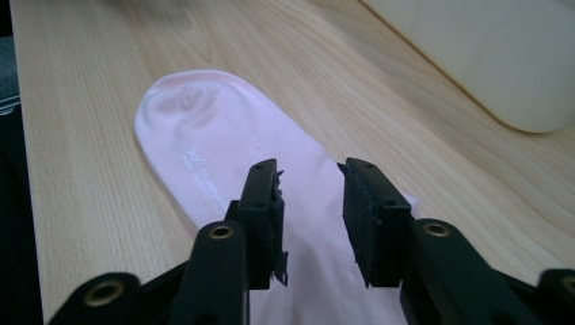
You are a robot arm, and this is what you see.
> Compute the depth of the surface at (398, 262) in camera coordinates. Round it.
roughly 0.07m
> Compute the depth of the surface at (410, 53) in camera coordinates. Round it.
roughly 0.23m
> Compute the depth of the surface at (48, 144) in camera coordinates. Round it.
roughly 0.18m
